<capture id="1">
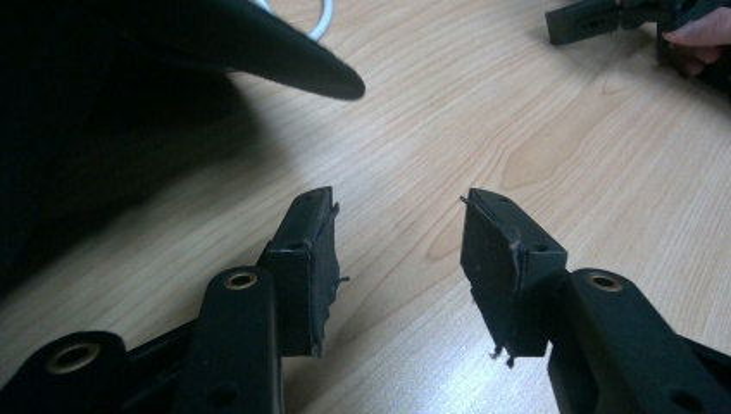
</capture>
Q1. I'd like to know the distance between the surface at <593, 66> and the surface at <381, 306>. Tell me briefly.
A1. About 24.0 cm.

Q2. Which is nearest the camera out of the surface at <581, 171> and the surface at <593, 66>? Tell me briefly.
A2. The surface at <581, 171>.

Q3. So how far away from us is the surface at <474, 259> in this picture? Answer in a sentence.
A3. That's 9.5 cm.

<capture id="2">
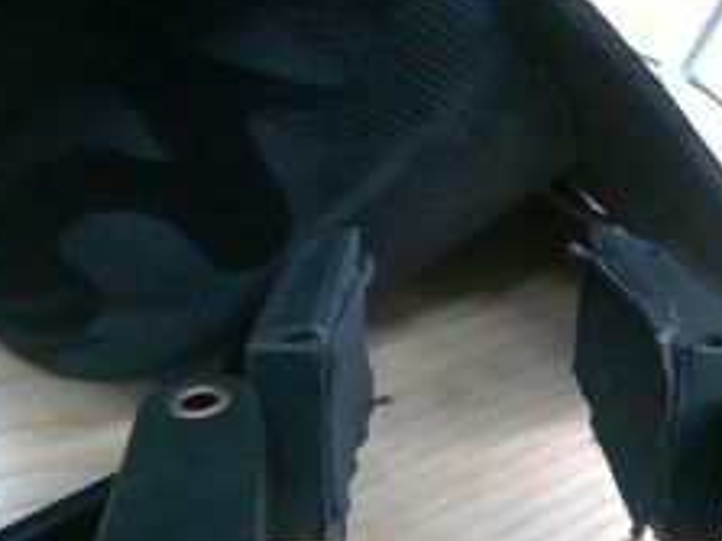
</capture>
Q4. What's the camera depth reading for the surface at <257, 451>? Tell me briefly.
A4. Roughly 6.6 cm.

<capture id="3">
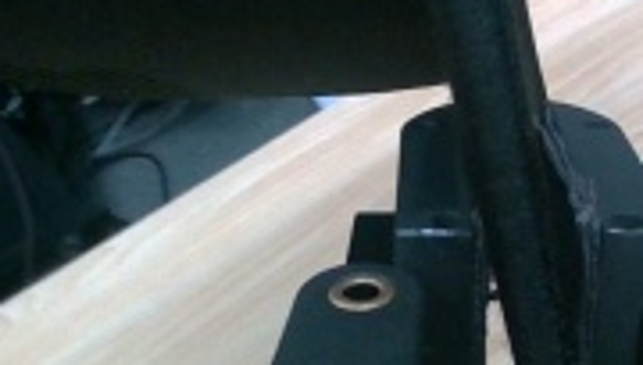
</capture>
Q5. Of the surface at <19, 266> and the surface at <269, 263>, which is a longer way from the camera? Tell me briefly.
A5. The surface at <19, 266>, by depth.

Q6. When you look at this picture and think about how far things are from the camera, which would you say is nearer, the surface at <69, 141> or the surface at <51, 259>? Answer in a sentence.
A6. It looks like the surface at <51, 259> is nearer.

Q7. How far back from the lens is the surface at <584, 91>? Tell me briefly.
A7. Looks like 42.5 cm.

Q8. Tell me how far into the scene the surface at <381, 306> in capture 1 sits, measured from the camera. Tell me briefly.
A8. Looks like 14.0 cm.

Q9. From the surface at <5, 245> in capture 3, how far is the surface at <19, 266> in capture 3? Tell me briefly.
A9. Somewhere around 4.9 cm.

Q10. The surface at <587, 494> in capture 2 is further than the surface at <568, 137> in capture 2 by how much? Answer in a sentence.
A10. The surface at <587, 494> in capture 2 sits 2.7 cm further back.

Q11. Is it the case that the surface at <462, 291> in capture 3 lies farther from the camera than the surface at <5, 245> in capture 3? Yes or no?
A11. No

